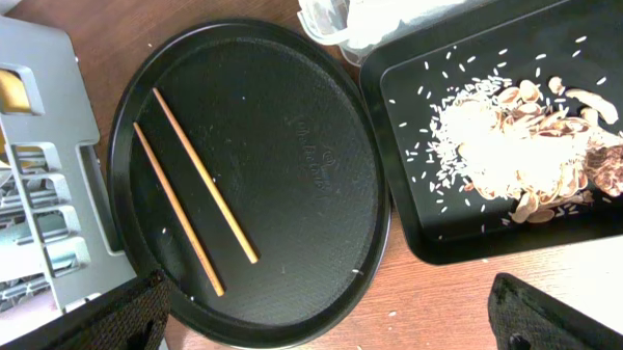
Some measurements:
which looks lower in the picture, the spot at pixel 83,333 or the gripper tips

the spot at pixel 83,333

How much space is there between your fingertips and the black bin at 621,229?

approximately 26.0 cm

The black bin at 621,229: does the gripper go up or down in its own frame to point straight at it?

down

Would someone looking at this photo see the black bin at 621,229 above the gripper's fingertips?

yes

